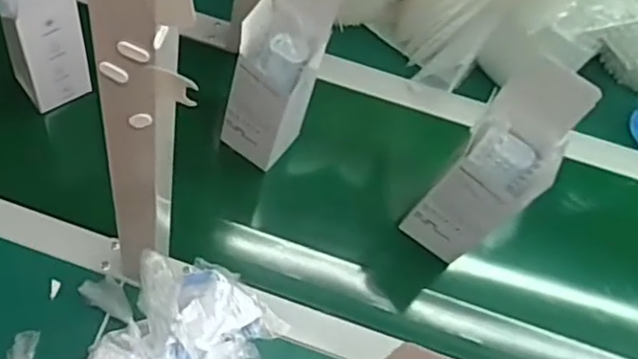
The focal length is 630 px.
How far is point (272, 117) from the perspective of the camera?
2.210 ft

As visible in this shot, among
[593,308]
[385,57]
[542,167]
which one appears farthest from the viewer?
[593,308]

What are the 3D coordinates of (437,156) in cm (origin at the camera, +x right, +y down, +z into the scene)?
(17.1, -3.4, 98.7)

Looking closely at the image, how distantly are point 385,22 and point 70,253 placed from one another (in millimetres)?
522

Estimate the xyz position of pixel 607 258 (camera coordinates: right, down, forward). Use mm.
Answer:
(459, 128, 1124)

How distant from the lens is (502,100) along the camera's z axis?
0.647m

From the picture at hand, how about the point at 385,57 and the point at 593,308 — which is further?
the point at 593,308

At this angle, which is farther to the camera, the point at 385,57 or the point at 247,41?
the point at 385,57

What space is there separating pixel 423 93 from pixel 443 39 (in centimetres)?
7.0

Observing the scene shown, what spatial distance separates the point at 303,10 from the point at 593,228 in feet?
2.127

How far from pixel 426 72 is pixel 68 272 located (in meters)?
0.523

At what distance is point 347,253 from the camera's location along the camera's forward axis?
3.860 ft

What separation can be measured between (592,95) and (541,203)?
50.6cm

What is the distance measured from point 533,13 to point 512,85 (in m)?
0.133

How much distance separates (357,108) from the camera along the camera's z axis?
106.9 cm

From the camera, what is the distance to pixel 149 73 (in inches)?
13.63

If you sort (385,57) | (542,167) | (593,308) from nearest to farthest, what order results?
1. (542,167)
2. (385,57)
3. (593,308)

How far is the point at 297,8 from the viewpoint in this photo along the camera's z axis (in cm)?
62.8

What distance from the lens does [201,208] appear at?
44.07 inches

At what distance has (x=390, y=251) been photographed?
113.1 centimetres

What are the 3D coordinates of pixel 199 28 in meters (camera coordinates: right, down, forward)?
(-0.161, -0.202, 0.827)

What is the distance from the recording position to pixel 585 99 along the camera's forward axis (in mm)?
591
